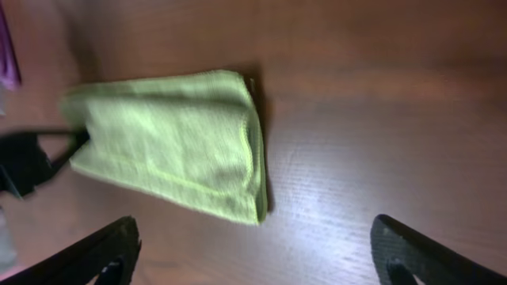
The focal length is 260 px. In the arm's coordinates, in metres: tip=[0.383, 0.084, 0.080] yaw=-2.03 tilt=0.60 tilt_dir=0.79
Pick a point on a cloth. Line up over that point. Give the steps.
Cloth: at (173, 147)
Going straight down, the gripper lands at: (327, 165)
Error right in the picture: about -0.142 m
Error up in the picture: about -0.009 m (measured parallel to the ground, though from here the point appears above the landing spot)
Picture right, in the arm's axes = (cos(yaw), sin(yaw)) = (cos(-2.03), sin(-2.03)) = (-0.443, -0.896)
Picture up, in the arm's axes = (-sin(yaw), cos(yaw)) = (0.896, -0.443)
Move = error right * picture right + error up * picture up = -0.142 * (-0.443, -0.896) + (-0.009) * (0.896, -0.443) = (0.055, 0.131) m
New position = tip + move = (0.383, 0.084) + (0.055, 0.131) = (0.438, 0.215) m
Length of the move = sqrt(0.055^2 + 0.131^2) = 0.142 m
Lined up already (within 0.02 m)? 0.142 >= 0.02, so no
